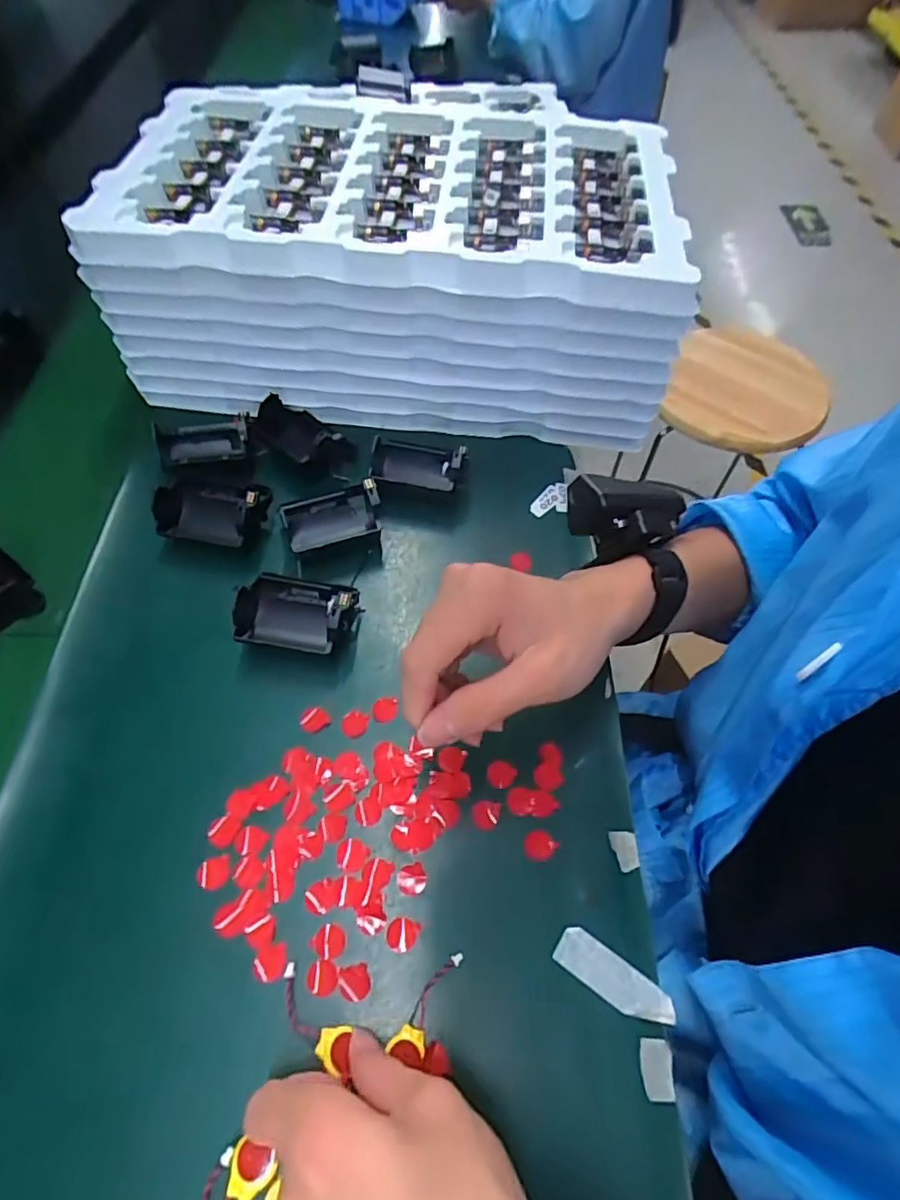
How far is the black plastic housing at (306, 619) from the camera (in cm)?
38.8
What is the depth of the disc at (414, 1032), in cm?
29.4
